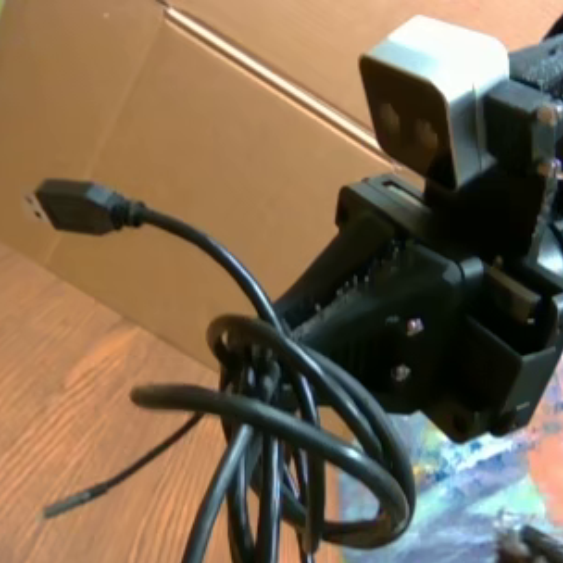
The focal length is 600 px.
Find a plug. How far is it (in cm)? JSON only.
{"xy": [87, 210], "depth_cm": 17.9}
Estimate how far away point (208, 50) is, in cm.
82.2
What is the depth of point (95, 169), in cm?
91.7
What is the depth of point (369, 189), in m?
0.238
